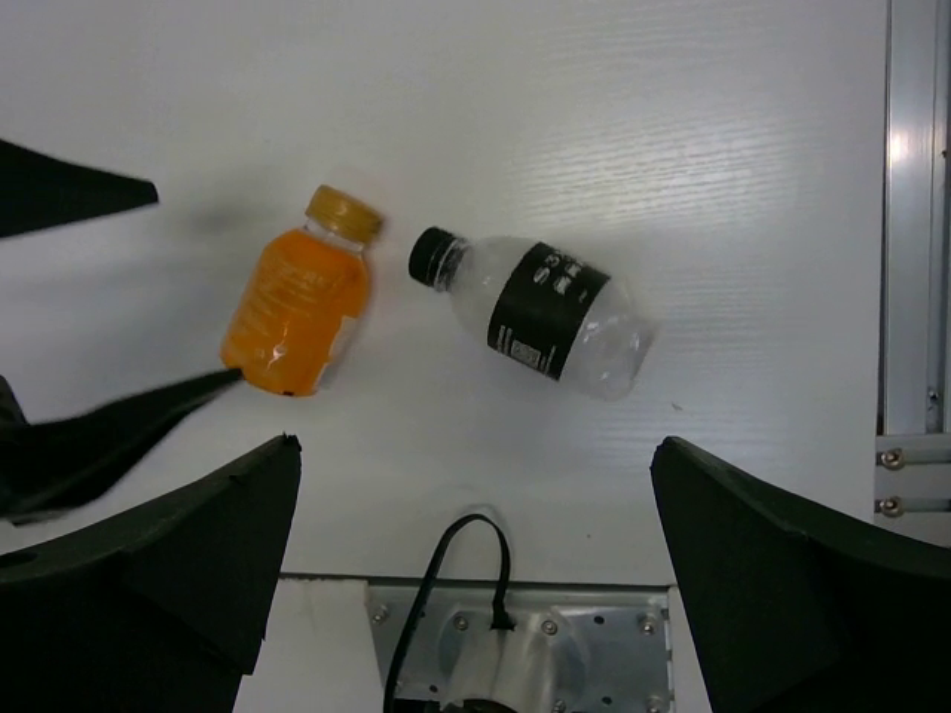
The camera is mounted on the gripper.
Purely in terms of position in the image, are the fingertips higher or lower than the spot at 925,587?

higher

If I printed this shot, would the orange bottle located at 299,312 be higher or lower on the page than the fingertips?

higher

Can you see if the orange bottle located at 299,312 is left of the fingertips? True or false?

true

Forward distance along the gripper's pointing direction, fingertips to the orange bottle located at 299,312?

148 millimeters

